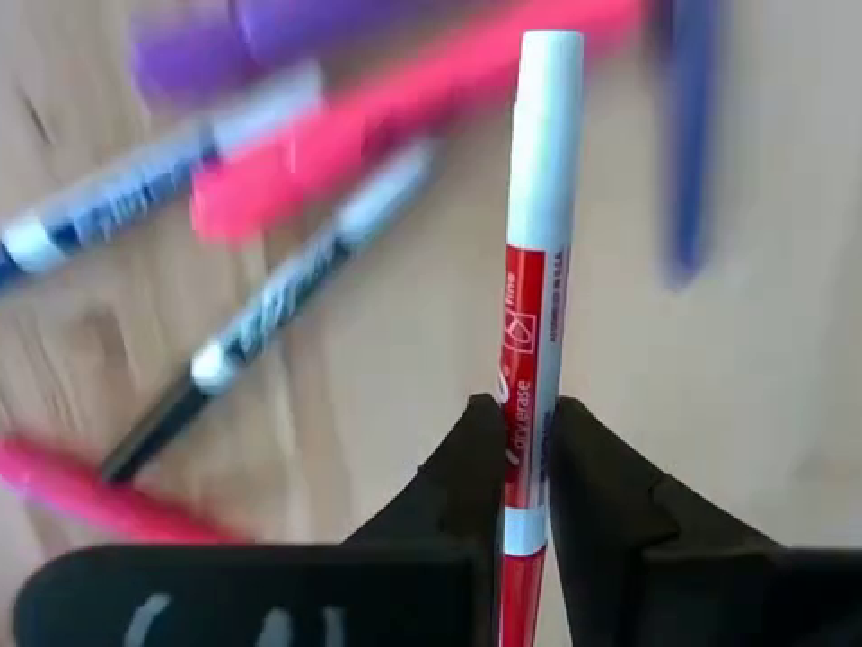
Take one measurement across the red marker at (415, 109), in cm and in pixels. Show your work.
True size: about 1.6 cm
Edge pixels: (395, 70), (428, 132)
Size in pixels = sqrt((428 - 395)^2 + (132 - 70)^2) = 70 px
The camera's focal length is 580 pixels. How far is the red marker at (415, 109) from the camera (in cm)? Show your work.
Depth = focal length * true size / size in pixels = 580 * 1.6 / 70 = 13.3 cm
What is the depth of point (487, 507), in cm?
6.6
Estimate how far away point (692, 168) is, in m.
0.165
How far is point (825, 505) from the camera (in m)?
0.218
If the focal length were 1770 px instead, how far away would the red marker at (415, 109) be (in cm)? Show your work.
Depth = focal length * true size / size in pixels = 1770 * 1.6 / 70 = 40.5 cm
